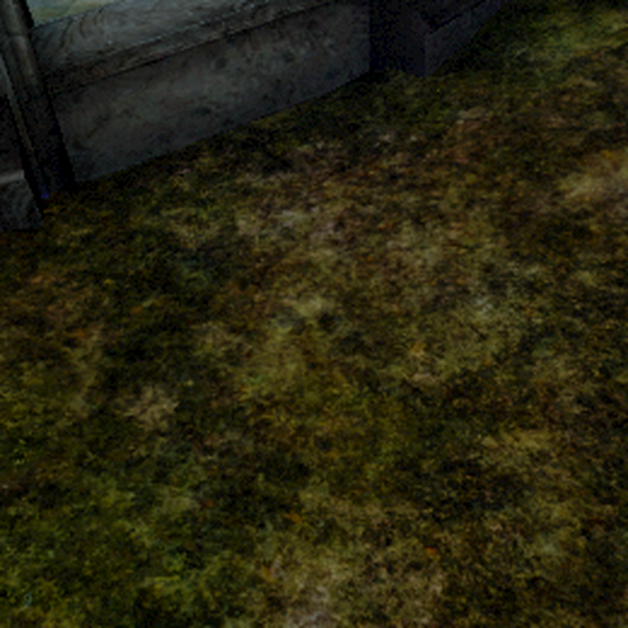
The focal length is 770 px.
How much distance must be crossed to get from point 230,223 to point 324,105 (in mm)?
975

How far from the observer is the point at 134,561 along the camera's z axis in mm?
1994

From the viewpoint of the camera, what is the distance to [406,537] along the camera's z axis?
2.09 m

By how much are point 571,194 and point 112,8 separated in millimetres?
2247

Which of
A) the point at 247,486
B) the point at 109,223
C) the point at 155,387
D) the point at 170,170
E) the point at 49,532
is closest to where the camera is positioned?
the point at 49,532

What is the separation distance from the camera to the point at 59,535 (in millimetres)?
2038

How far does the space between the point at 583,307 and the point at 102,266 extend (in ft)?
5.53

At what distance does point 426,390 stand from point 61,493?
1.08 meters

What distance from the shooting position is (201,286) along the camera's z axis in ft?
9.24

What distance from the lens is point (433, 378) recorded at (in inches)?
96.8

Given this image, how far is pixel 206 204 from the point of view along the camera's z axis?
10.6 feet

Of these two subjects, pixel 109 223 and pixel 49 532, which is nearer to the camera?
pixel 49 532

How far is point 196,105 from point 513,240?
154 centimetres

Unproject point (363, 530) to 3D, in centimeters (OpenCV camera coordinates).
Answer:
(10, 52, 210)

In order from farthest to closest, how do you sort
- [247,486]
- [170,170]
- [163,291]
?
[170,170]
[163,291]
[247,486]

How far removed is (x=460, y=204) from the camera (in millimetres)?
3032

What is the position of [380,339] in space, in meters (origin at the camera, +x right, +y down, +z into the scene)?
(0.20, 0.06, 2.59)

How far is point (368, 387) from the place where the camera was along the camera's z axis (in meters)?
2.44

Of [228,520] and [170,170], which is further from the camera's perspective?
[170,170]

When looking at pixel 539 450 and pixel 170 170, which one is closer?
pixel 539 450

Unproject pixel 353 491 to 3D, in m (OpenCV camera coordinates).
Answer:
(0.09, 0.44, 2.19)

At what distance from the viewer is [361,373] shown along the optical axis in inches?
97.8

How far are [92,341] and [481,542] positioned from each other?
1.34 meters
